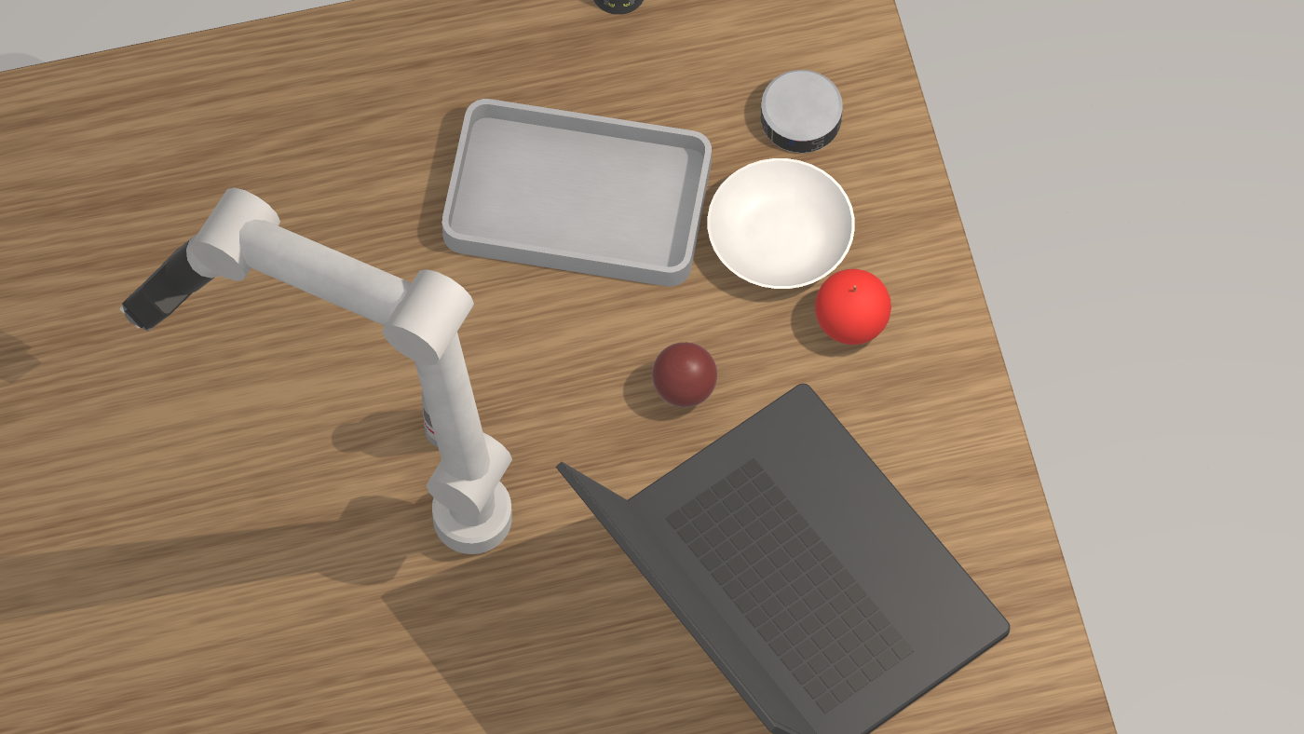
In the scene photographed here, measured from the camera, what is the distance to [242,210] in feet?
14.526

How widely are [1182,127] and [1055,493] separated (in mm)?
548

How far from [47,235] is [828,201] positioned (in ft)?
2.664

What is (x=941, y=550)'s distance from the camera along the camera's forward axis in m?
4.677

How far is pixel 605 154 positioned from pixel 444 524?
1.537 feet

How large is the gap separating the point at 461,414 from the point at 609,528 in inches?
7.11

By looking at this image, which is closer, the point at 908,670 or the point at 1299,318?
the point at 908,670

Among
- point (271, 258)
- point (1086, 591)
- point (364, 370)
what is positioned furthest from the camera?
point (1086, 591)

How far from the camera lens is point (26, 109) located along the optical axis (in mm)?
4905

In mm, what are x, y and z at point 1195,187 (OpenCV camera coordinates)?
(693, -229, 5950)

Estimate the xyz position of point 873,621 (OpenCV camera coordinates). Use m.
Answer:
(0.220, 0.254, 4.641)

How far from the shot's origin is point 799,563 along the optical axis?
4669mm

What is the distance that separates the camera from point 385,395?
15.623 feet

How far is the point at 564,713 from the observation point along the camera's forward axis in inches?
181.50

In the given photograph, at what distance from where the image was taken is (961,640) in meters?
4.634

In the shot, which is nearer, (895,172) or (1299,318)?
(895,172)

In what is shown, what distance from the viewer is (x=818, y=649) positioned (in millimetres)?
4629
